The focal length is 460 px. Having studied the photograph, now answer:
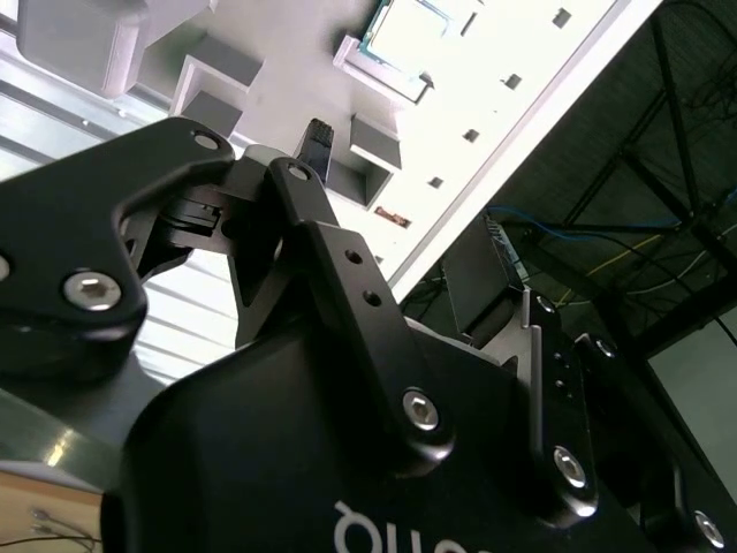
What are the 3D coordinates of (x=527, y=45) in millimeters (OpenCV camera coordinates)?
(93, -132, 261)

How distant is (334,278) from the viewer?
0.083 m

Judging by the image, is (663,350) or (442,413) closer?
(442,413)

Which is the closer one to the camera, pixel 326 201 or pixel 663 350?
pixel 326 201

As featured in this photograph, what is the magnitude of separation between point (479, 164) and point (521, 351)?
22.8 centimetres

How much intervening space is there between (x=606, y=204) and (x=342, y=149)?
1189 mm

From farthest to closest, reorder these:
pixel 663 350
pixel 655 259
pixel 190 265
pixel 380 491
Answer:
pixel 655 259 → pixel 663 350 → pixel 190 265 → pixel 380 491

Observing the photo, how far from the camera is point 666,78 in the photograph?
3.097 ft

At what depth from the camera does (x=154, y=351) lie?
1.437ft

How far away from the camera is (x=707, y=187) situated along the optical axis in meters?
1.252

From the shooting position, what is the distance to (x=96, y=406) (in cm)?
6.0

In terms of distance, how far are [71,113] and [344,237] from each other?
281 millimetres

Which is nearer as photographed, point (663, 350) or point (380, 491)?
point (380, 491)

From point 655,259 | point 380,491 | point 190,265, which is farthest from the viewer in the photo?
point 655,259

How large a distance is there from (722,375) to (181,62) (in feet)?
4.344

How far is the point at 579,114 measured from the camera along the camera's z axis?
1.110 metres

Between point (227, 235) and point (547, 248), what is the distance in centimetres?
138.6

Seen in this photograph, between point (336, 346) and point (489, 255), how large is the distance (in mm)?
79

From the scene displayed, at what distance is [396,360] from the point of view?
74 millimetres

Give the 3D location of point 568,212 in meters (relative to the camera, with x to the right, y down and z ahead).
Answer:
(0.573, -0.176, 1.289)

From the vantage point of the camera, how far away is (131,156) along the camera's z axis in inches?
3.43

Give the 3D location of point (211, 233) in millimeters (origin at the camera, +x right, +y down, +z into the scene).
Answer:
(-36, -10, 106)

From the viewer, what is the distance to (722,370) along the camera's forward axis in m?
1.089
